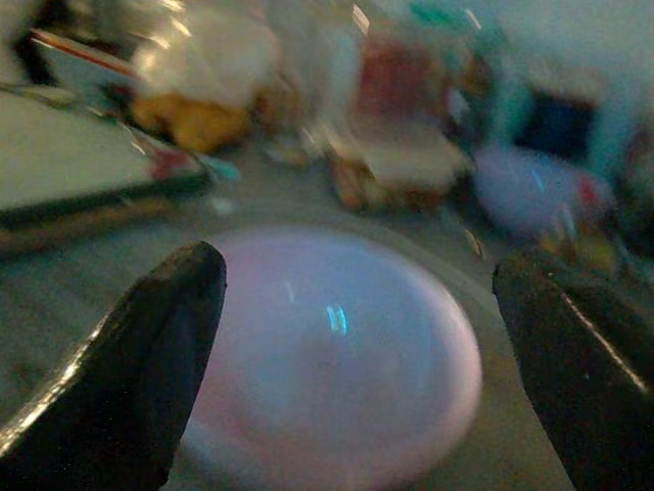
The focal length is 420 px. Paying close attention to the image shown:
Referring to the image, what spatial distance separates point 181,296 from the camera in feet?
0.24

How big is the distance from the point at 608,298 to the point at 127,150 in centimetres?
47.0

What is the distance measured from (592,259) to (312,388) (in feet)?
1.04

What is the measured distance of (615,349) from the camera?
0.06 metres

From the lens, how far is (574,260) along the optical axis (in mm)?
383

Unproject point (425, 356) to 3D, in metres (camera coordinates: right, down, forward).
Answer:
(0.048, 0.056, 0.199)

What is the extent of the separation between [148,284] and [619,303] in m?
0.08

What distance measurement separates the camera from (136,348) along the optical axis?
62mm

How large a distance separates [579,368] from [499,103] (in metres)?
0.50

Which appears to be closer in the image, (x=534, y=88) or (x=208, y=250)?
(x=208, y=250)

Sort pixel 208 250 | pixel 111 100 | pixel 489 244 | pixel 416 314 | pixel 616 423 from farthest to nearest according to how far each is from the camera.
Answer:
pixel 111 100 > pixel 489 244 > pixel 416 314 > pixel 208 250 > pixel 616 423

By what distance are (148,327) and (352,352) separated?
0.17m

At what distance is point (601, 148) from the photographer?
0.45 meters

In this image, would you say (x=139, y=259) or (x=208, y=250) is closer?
(x=208, y=250)

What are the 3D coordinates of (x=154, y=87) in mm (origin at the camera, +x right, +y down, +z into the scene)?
(-190, -169, 456)

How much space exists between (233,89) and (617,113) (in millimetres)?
423

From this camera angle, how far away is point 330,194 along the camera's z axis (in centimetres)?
46.2

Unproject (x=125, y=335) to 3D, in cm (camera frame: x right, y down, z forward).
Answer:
(-3.1, 1.4, 6.3)

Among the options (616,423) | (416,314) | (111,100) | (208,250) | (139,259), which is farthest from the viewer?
(111,100)

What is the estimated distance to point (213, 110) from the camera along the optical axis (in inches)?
18.75

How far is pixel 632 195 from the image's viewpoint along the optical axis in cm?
41.9

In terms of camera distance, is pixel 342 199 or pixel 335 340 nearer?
pixel 335 340

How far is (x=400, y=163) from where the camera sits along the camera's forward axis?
37.4 centimetres
